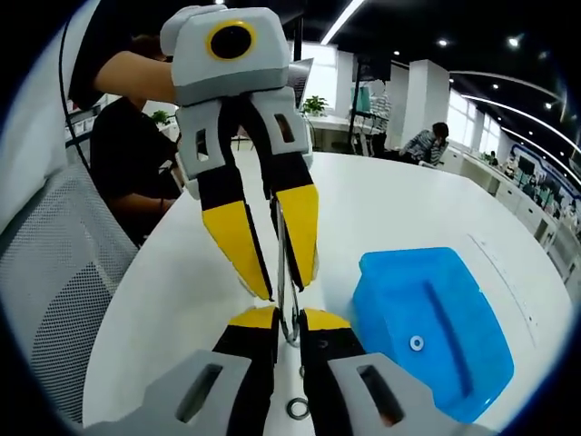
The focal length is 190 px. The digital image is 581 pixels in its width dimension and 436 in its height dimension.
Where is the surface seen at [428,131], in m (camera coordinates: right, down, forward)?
(1.516, -0.996, 1.549)

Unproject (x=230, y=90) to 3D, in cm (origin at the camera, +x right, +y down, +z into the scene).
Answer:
(-4.1, -8.7, 10.1)

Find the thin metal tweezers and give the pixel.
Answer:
(282, 263)

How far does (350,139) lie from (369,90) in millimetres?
618

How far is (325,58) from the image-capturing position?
9.843 feet

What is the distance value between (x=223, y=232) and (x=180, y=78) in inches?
3.95

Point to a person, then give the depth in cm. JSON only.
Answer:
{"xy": [137, 144], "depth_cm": 52.5}

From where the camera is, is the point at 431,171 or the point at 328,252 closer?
the point at 328,252

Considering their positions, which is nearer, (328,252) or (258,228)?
(328,252)

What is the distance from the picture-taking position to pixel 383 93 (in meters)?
1.392

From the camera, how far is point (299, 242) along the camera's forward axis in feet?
0.284

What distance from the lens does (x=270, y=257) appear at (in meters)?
0.217

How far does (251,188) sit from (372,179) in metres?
0.297

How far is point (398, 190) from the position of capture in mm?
407

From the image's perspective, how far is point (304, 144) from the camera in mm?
102

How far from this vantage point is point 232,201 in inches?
3.32

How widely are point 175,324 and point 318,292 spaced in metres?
0.141

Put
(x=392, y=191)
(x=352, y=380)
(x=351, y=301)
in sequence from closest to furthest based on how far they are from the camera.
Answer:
(x=352, y=380) → (x=351, y=301) → (x=392, y=191)

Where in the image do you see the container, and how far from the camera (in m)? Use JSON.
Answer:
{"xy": [427, 327], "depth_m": 0.133}

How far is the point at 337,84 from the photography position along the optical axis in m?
3.321
